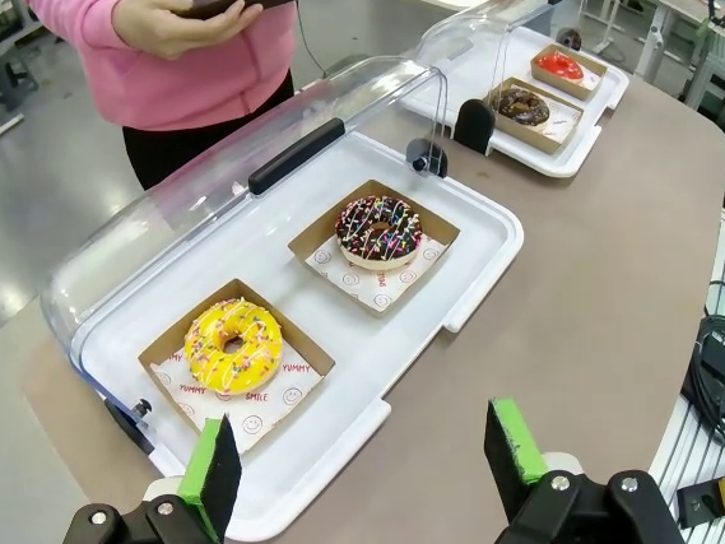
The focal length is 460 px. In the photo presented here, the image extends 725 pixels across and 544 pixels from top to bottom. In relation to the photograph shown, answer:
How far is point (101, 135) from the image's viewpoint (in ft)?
6.968

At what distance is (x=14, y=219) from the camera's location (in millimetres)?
1763

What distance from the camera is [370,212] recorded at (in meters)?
0.499

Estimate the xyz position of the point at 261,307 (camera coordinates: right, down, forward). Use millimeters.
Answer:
(-98, 35, 439)

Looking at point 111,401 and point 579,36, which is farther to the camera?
point 579,36

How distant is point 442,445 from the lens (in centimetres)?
39.5

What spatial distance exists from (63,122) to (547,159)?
2688mm

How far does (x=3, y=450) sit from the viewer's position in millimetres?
1089

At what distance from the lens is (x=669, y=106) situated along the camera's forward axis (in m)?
0.782

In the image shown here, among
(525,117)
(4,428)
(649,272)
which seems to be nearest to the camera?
(649,272)

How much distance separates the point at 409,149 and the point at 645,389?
392mm

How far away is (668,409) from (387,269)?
0.351 m

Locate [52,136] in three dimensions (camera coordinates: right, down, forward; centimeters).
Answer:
(-176.4, -78.3, 214.4)

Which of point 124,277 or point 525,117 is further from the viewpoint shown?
point 525,117

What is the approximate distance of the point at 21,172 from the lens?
1964 millimetres

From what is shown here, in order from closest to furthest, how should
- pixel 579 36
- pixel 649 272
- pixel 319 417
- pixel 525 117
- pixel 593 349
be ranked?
pixel 319 417
pixel 593 349
pixel 649 272
pixel 525 117
pixel 579 36

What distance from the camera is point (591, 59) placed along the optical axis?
2.645 feet

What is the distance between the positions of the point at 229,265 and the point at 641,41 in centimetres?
412.3

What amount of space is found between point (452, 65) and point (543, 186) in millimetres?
208

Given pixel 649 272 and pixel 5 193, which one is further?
pixel 5 193

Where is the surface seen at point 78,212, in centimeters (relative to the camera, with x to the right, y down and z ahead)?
(-127.8, -27.5, 179.6)

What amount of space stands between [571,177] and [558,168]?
4.9 centimetres

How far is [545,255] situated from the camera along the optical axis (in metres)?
0.529
